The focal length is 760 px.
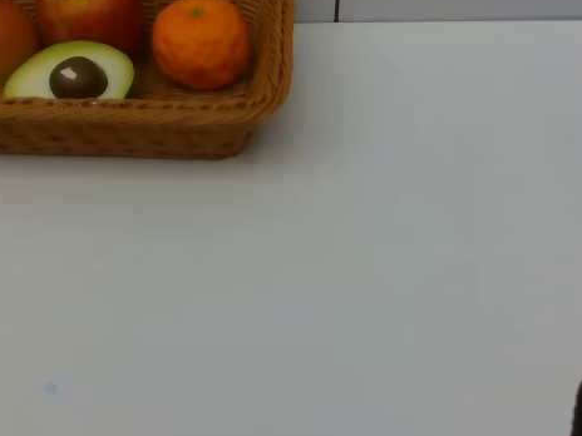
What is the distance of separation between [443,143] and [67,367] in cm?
32.0

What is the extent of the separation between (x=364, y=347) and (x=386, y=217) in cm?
10.9

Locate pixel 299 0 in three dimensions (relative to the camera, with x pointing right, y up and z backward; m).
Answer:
(0.007, 0.191, -0.677)

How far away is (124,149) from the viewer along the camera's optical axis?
0.547m

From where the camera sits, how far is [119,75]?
562mm

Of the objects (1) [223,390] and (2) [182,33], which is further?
(2) [182,33]

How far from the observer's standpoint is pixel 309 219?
1.728ft

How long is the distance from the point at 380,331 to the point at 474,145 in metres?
0.191

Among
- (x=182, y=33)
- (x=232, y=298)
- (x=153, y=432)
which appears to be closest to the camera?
(x=153, y=432)

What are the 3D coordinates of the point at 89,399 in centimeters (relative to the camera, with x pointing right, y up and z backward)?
(-11.3, -10.2, -42.6)

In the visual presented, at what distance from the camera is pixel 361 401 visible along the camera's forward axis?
1.422 ft

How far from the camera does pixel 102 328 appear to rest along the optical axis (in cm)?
45.8

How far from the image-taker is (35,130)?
525 mm

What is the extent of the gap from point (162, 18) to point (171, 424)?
0.310 meters

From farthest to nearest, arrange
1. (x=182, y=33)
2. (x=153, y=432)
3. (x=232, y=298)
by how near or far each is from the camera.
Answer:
(x=182, y=33), (x=232, y=298), (x=153, y=432)

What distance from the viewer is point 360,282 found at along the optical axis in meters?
0.491

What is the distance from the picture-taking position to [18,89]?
1.809 ft

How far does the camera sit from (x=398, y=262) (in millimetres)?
504

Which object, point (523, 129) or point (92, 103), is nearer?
point (92, 103)

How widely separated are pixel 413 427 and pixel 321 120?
263mm

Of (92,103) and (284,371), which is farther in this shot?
(92,103)

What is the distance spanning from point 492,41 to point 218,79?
252 mm

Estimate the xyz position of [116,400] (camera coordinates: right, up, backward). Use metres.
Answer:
(-0.098, -0.103, -0.426)
